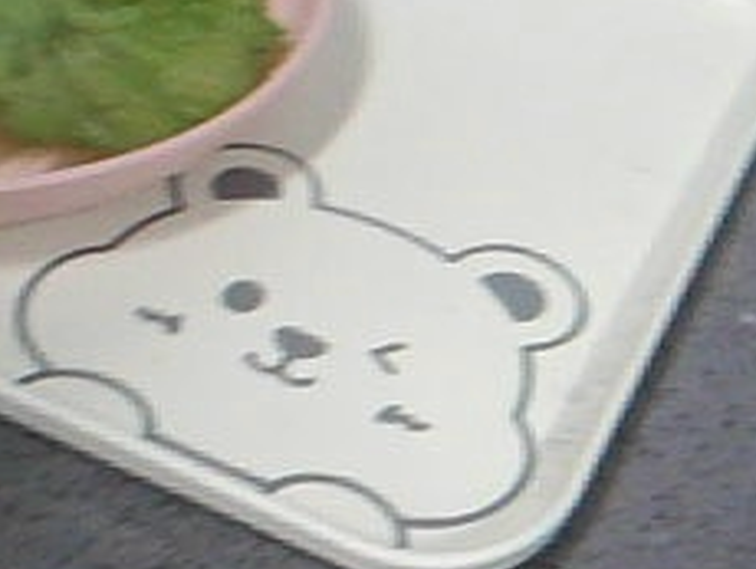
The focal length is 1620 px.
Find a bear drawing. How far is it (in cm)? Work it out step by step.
Position in the image: (274, 333)
Endpoints: (86, 247), (529, 423)
Apparent size = √((529 − 86)² + (423 − 247)²) = 477 px
Physical size ≈ 10.6 cm
Depth = focal length × physical size ÷ apparent size = 1620 × 10.6 ÷ 477 = 36.0 cm
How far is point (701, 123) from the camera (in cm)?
45.0
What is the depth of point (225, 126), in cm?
36.0
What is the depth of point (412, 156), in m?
0.411
